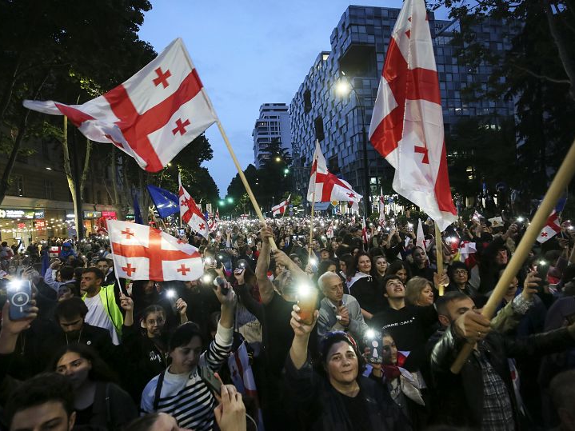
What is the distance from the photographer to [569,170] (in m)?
1.75

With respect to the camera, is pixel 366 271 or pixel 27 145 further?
pixel 27 145

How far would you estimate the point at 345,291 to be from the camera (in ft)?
20.9

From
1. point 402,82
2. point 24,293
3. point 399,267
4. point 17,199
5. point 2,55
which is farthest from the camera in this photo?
point 17,199

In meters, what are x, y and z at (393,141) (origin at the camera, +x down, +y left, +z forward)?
(-0.87, -1.25, 4.77)

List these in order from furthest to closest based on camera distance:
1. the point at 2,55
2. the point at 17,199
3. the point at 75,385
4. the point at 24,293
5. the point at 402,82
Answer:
the point at 17,199, the point at 2,55, the point at 402,82, the point at 75,385, the point at 24,293

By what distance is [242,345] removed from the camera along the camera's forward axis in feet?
12.2

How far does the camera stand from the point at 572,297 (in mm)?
3932

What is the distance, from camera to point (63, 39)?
13.0 m

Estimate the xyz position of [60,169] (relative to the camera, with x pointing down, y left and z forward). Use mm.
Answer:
(-3998, 19925, 34744)

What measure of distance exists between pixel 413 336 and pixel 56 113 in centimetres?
436

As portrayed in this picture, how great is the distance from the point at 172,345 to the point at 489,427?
7.43 feet

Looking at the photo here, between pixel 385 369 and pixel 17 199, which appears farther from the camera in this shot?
pixel 17 199

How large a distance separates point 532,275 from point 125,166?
30.2m

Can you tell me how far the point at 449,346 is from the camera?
2477mm

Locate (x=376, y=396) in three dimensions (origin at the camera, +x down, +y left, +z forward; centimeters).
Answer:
(119, -58, 266)

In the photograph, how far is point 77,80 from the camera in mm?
17058

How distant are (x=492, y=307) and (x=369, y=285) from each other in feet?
13.9

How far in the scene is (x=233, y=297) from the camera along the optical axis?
3.32 meters

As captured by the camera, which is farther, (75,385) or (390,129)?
(390,129)

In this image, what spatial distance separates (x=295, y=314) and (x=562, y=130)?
29113 millimetres

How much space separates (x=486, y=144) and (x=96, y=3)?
4314 cm

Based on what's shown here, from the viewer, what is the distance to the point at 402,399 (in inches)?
114
